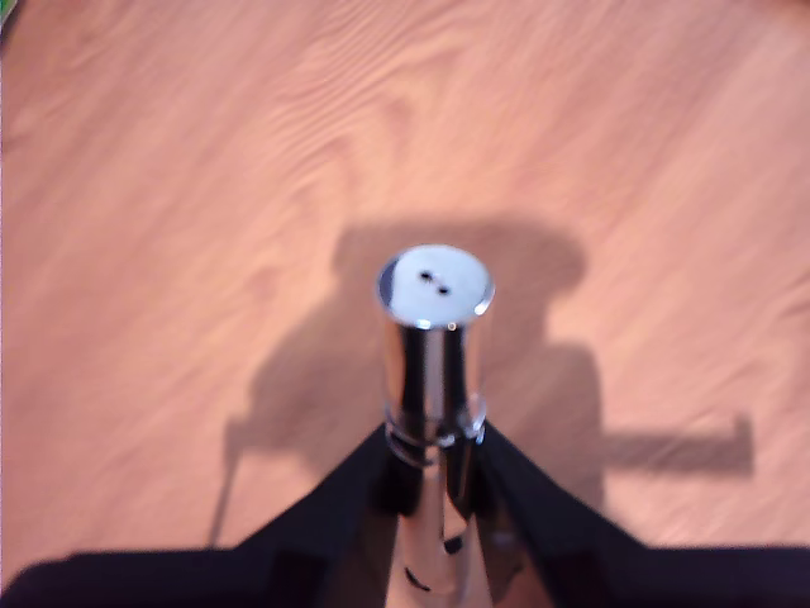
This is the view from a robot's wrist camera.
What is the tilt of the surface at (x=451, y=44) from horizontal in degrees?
0 degrees
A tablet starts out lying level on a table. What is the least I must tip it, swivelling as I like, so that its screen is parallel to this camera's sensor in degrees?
19 degrees
